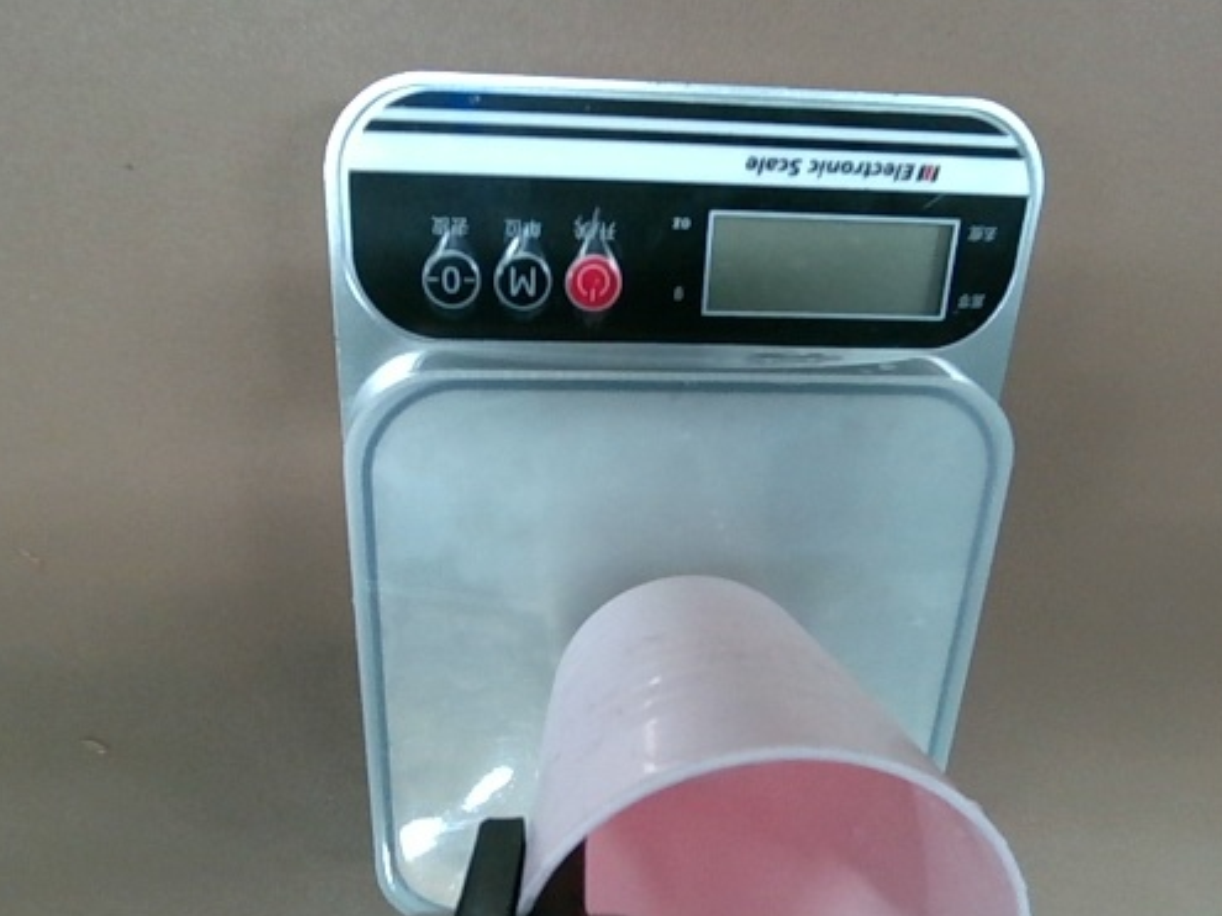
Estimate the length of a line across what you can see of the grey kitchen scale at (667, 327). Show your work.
Actual size ≈ 14.6 cm
Opposite edges: (346, 492), (1003, 492)
Size in the image = 1003 - 346 = 657 px
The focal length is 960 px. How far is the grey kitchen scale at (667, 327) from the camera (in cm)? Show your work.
Depth = focal length · actual size / size in the image = 960 · 14.6 / 657 = 21.3 cm
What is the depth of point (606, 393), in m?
0.197
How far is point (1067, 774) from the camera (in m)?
0.295
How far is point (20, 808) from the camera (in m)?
0.259
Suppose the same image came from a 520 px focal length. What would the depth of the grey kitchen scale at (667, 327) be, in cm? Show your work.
Depth = focal length · actual size / size in the image = 520 · 14.6 / 657 = 11.6 cm
